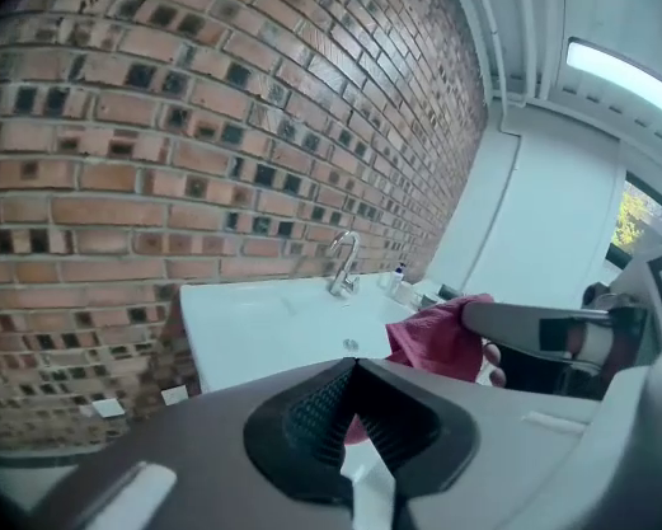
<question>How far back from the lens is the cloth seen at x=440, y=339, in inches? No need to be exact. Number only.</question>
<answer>5</answer>
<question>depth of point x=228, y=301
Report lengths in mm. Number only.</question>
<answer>447</answer>
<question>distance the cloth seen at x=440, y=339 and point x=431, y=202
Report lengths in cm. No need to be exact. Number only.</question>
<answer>119</answer>
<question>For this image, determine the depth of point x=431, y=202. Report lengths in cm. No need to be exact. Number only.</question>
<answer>109</answer>
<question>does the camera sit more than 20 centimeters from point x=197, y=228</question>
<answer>yes</answer>
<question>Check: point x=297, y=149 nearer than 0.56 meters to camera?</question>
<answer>yes</answer>
